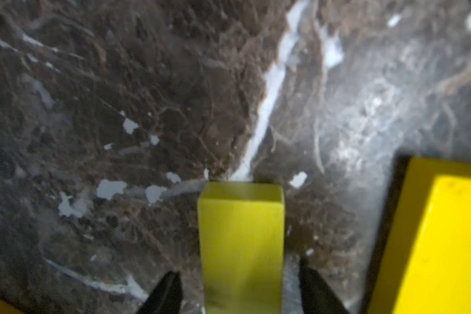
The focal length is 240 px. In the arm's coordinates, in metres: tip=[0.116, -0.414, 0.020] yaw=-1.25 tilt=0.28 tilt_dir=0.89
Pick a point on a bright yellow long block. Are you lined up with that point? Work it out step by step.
Bright yellow long block: pixel (451, 262)
Spot straight below the gripper: (237, 280)
Offset right in the image ≈ 0.065 m
Offset up in the image ≈ 0.023 m
Image right, in the arm's axes = (cos(yaw), sin(yaw)) = (cos(-1.25), sin(-1.25)) = (0.315, -0.949)
Image up, in the arm's axes = (-sin(yaw), cos(yaw)) = (0.949, 0.315)
Move = offset right × image right + offset up × image up = 0.065 × (0.315, -0.949) + 0.023 × (0.949, 0.315) = (0.042, -0.054) m
Target = tip + move = (0.116, -0.414) + (0.042, -0.054) = (0.158, -0.468) m
Length of the move = √(0.042² + (-0.054)²) = 0.068 m
Lined up (within 0.02 m)? 0.068 ≥ 0.02, so no
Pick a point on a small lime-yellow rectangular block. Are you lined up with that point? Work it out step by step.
Small lime-yellow rectangular block: pixel (239, 225)
Spot straight below the gripper: (237, 280)
Offset right in the image ≈ 0.002 m
Offset up in the image ≈ 0.029 m
Image right, in the arm's axes = (cos(yaw), sin(yaw)) = (cos(-1.25), sin(-1.25)) = (0.315, -0.949)
Image up, in the arm's axes = (-sin(yaw), cos(yaw)) = (0.949, 0.315)
Move = offset right × image right + offset up × image up = 0.002 × (0.315, -0.949) + 0.029 × (0.949, 0.315) = (0.028, 0.007) m
Target = tip + move = (0.116, -0.414) + (0.028, 0.007) = (0.144, -0.407) m
Length of the move = √(0.028² + 0.007²) = 0.029 m
Lined up (within 0.02 m)? 0.029 ≥ 0.02, so no
